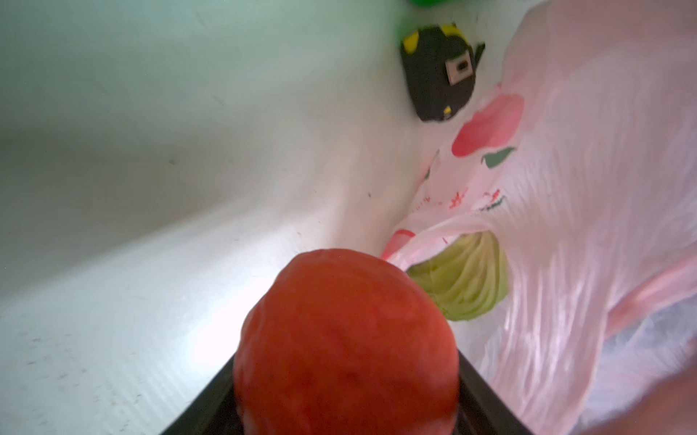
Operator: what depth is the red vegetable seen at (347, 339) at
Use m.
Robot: 0.060 meters.
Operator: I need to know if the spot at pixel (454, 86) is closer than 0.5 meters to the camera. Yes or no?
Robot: Yes.
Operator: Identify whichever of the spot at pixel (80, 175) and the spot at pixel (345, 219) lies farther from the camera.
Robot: The spot at pixel (345, 219).
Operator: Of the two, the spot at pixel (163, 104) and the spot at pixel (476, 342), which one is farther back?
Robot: The spot at pixel (476, 342).
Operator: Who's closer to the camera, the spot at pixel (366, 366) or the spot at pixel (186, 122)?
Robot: The spot at pixel (366, 366).
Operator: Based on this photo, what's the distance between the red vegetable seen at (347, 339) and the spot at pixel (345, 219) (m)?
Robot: 0.153 meters.
